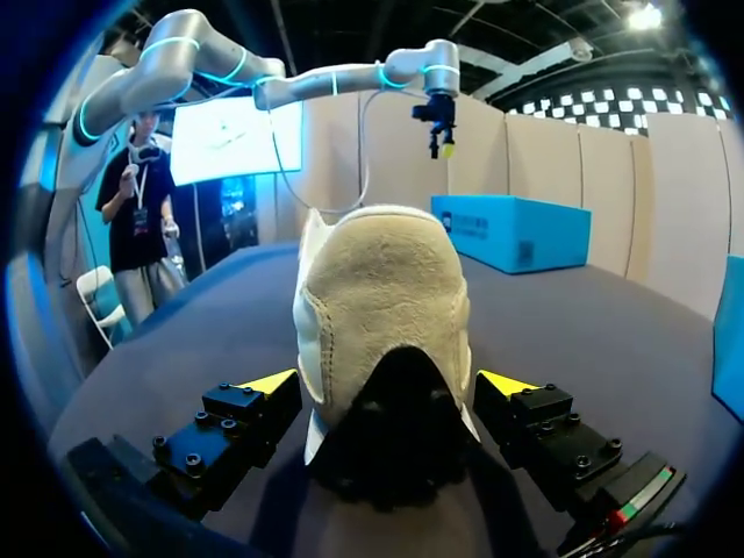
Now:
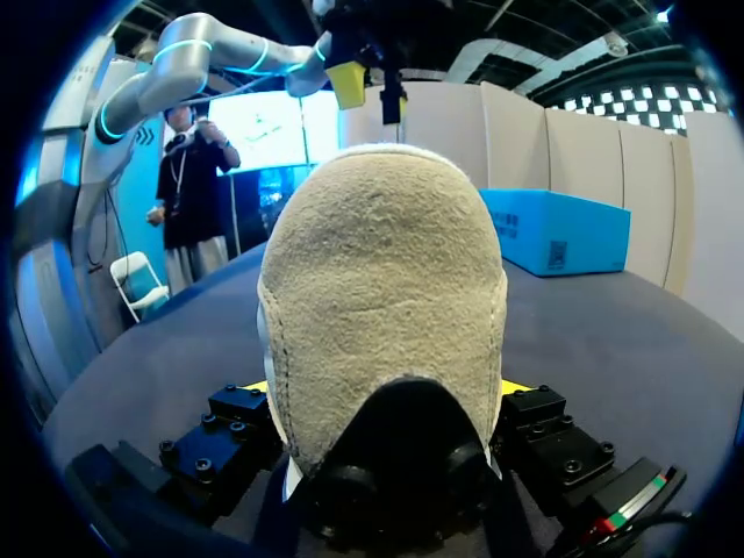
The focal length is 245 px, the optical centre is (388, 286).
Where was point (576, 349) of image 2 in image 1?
[553, 332]
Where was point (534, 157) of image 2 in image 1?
[493, 161]
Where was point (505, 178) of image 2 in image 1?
[465, 181]
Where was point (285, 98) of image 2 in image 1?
[251, 106]
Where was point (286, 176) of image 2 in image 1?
[248, 184]
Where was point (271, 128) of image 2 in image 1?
[235, 135]
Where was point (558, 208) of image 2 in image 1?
[525, 212]
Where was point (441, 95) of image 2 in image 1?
[403, 102]
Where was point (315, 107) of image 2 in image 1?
[279, 114]
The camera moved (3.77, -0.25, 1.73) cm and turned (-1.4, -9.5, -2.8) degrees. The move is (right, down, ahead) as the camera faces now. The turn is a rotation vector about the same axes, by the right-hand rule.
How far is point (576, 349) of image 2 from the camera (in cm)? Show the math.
Match in image 1: (553, 332)
Lens distortion: too large to triangulate
Depth by eye ~ 16.8 cm
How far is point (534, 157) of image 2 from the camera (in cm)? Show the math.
Match in image 1: (493, 161)
Lens distortion: too large to triangulate
Depth by eye ~ 163.8 cm
